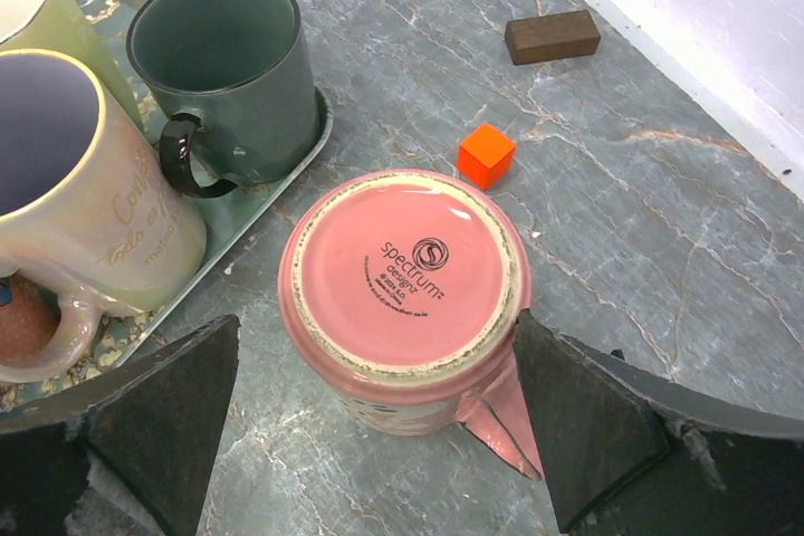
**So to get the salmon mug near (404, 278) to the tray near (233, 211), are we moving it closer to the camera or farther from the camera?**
Farther

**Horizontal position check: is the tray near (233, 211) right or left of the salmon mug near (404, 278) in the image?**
Left

